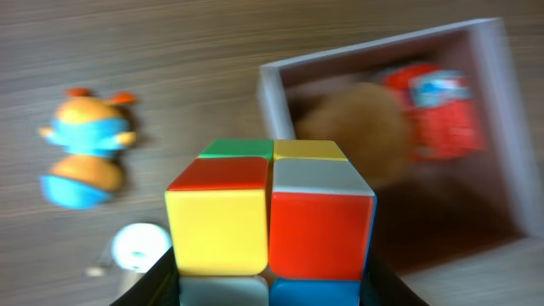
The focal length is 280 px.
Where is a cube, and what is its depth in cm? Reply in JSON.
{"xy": [214, 195], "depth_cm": 6.4}
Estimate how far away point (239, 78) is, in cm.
29.5
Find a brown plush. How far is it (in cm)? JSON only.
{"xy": [355, 118], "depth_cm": 23.0}
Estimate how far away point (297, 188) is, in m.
0.06
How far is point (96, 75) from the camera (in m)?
0.28
